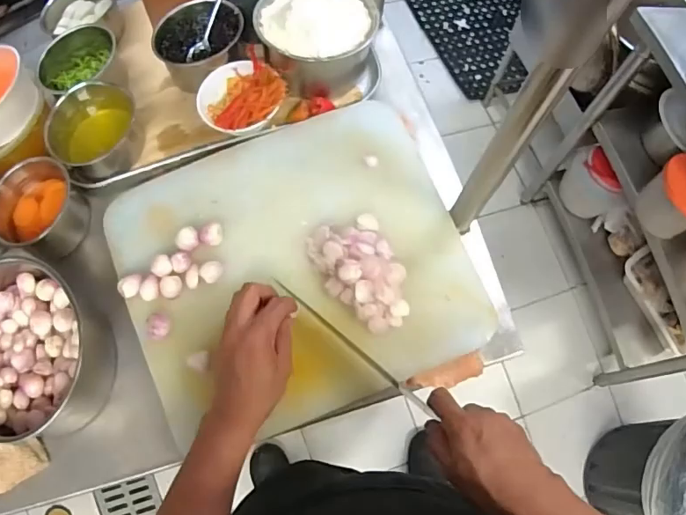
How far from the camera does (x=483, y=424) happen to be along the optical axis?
0.456 meters

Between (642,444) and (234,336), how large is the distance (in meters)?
1.060

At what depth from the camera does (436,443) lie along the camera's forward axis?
478mm

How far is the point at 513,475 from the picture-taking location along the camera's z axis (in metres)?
0.418

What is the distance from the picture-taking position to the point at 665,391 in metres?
1.351

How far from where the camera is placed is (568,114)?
1.189 m

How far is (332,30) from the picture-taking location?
618mm

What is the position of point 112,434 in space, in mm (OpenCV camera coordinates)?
(-277, 199, 573)

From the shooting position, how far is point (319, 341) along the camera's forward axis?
574 millimetres

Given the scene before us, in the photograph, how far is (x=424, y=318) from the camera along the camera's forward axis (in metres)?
0.588

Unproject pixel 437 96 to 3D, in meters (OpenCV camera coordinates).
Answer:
(0.290, -0.521, 1.654)

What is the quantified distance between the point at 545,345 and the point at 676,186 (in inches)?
28.82

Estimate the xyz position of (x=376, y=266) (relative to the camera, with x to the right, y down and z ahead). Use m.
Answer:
(0.036, 0.010, 0.588)

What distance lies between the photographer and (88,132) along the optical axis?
2.088ft

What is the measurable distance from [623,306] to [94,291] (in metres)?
1.239

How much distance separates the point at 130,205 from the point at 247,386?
0.943ft
